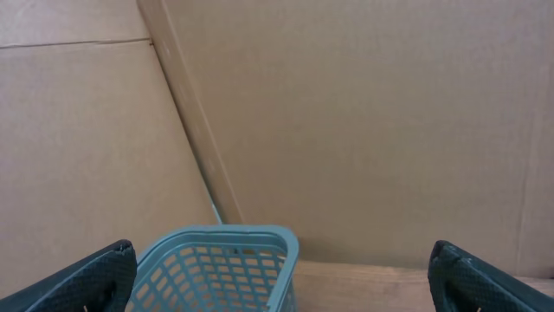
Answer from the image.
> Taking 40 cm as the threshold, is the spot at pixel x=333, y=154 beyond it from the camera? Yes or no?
Yes.
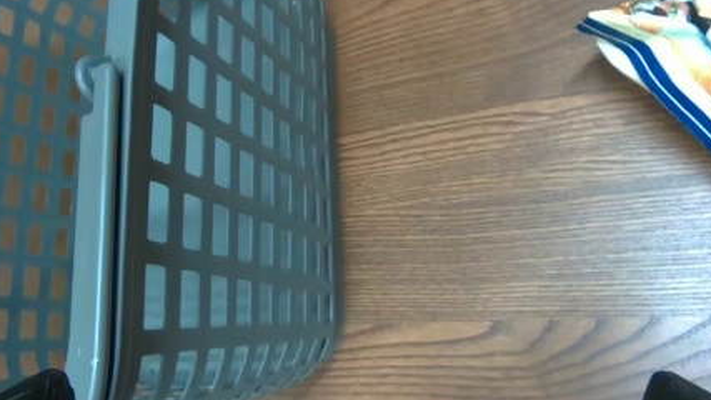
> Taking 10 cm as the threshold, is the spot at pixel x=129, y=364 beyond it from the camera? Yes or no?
Yes.
